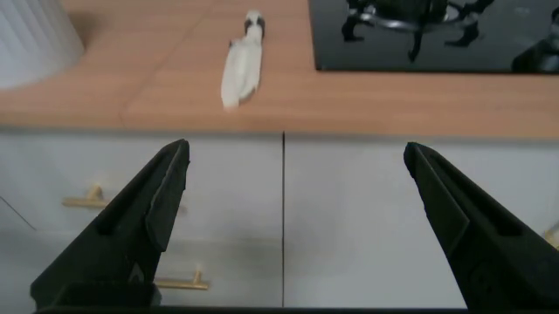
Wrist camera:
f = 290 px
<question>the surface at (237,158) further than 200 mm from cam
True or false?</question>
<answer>true</answer>
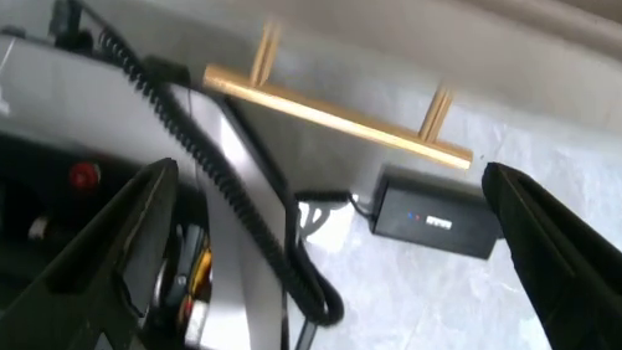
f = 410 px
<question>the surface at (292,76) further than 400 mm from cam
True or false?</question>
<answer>true</answer>
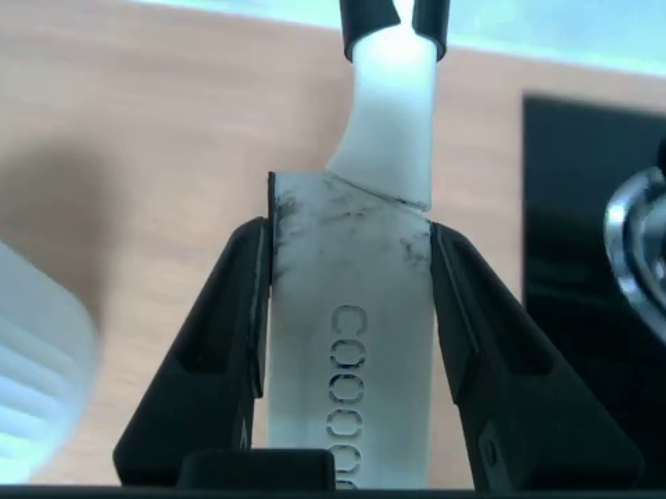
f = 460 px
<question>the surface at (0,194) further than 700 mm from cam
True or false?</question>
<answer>false</answer>
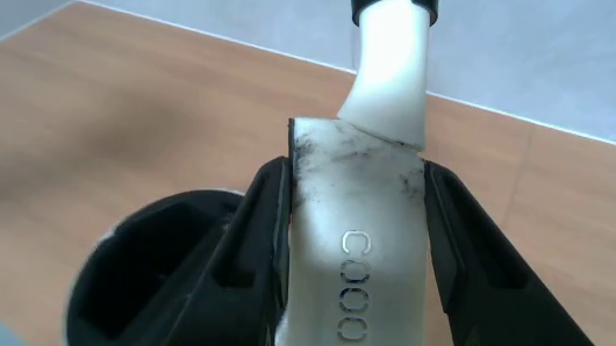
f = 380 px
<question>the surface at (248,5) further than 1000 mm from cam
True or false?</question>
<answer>false</answer>
